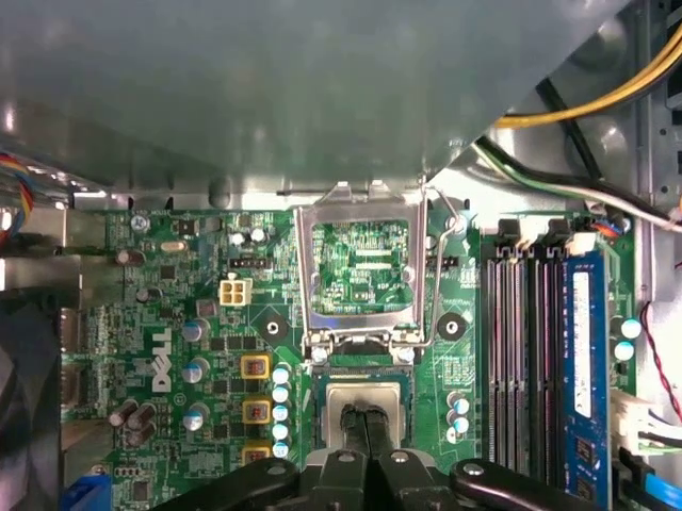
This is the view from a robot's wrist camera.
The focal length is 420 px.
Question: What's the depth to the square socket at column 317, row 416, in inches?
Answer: About 6.8 inches.

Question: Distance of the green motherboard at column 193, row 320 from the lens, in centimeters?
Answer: Depth: 17.3 centimeters.

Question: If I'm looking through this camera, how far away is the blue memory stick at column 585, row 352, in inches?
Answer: The depth is 6.2 inches.

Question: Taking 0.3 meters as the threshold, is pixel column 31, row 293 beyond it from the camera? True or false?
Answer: False

